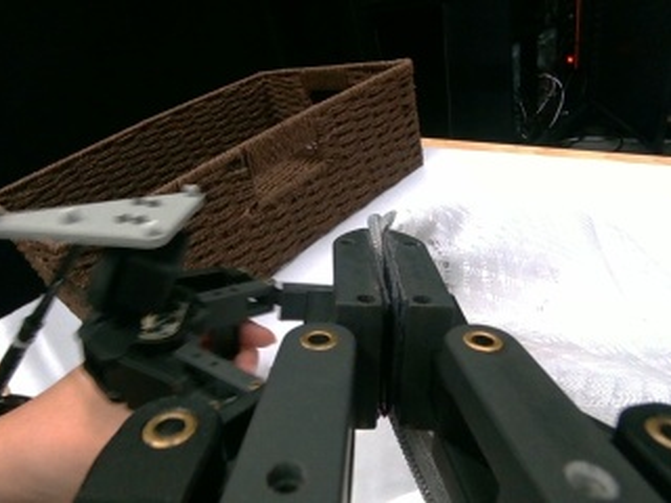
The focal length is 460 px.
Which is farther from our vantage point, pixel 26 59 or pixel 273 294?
pixel 26 59

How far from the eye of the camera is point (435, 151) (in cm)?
55.3

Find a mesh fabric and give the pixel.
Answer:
(537, 286)

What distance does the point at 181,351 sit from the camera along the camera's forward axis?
0.696 ft

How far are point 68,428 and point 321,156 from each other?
0.293 m

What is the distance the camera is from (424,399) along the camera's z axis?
0.083 metres

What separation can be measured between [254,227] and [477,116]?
5.057 ft

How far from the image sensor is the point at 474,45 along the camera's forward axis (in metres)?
1.569

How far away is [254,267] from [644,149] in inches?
62.13

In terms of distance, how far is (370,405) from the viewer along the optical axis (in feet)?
0.282

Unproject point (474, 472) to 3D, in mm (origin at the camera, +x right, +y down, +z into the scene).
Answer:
(20, 32, 66)

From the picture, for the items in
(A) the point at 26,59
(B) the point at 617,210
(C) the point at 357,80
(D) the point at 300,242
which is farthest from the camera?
(A) the point at 26,59

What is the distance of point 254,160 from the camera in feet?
1.206

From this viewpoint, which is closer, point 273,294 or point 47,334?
point 273,294

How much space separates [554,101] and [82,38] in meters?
1.624

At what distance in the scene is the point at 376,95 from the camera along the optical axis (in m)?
0.448

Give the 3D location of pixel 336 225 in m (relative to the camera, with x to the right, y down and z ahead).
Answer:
(0.001, -0.026, 0.460)

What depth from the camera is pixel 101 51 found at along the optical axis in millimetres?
1004
